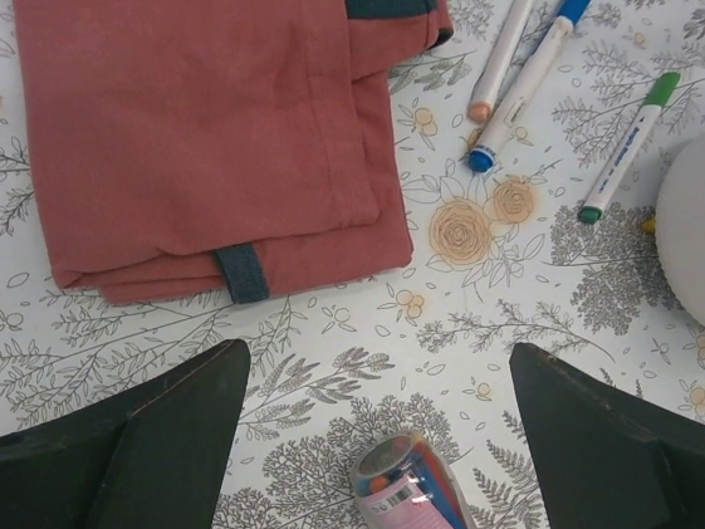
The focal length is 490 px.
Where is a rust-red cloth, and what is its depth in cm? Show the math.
Position in the image: (207, 119)
Endpoints: (29, 144), (392, 144)
Apparent size = 392 - 29 = 363 px
True size ≈ 17.0 cm
Depth = focal length · true size / apparent size = 490 · 17.0 / 363 = 22.9 cm
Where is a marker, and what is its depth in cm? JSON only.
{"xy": [607, 185], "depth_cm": 30.6}
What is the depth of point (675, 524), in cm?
6.7
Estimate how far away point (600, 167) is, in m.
0.317
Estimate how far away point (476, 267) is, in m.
0.292
